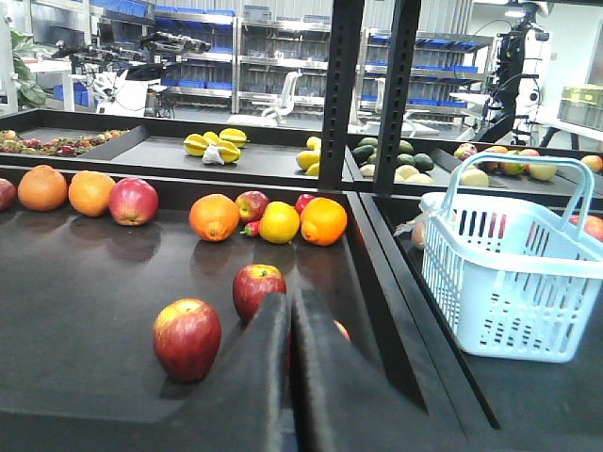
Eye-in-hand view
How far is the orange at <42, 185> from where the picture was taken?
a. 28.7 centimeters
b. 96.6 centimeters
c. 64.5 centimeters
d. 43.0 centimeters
b. 96.6 centimeters
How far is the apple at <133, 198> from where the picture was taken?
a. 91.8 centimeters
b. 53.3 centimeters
a. 91.8 centimeters
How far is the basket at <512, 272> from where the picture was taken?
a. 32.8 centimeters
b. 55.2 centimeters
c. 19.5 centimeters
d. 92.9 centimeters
b. 55.2 centimeters
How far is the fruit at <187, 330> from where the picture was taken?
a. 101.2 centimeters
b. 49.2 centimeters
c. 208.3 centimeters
b. 49.2 centimeters
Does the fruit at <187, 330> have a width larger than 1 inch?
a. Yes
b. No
a. Yes
